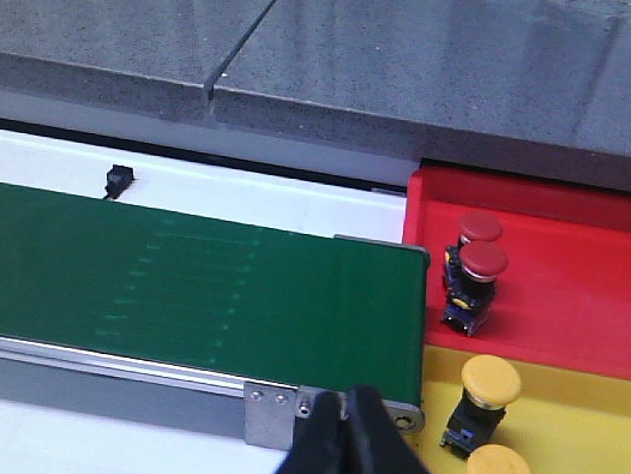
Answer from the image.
If the robot picked up the yellow tray at (629, 459) and carried it over to the red tray at (616, 285), would it move up or down in the image?
Up

Toward the red button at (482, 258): must the red tray at (616, 285) shift left or right in the frame?
Left

Is the red button narrower than 6 centimetres or not? Return a boolean.
True

